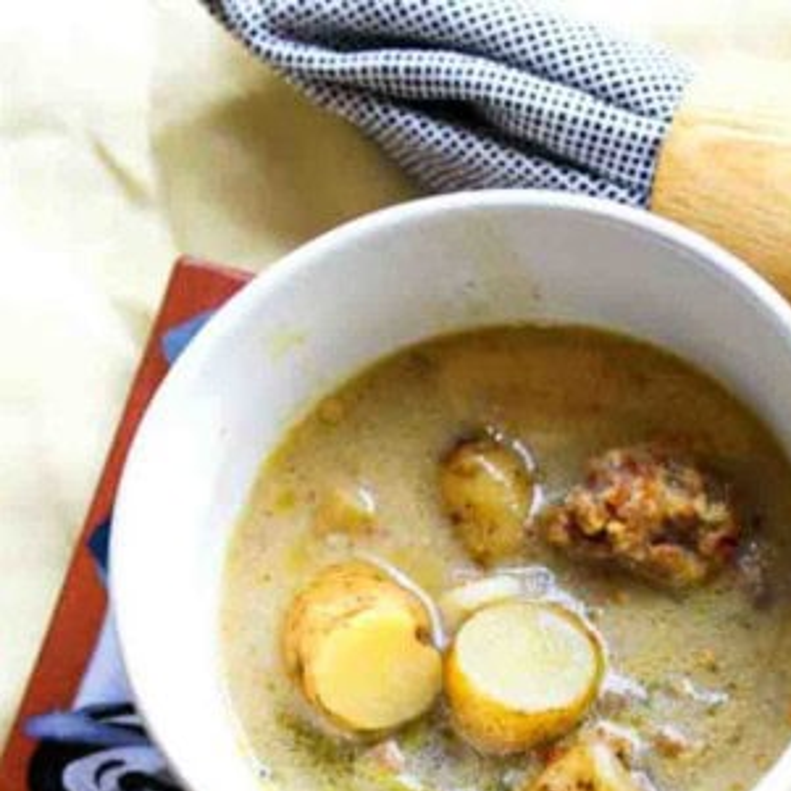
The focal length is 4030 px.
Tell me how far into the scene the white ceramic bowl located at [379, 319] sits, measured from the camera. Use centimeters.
83.6 cm

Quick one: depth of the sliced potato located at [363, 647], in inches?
31.7 in

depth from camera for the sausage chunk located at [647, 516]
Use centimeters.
81.0 cm

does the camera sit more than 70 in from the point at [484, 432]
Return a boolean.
false

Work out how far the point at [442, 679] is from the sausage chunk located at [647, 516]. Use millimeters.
53 mm

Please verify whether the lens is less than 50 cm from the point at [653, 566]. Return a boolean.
false

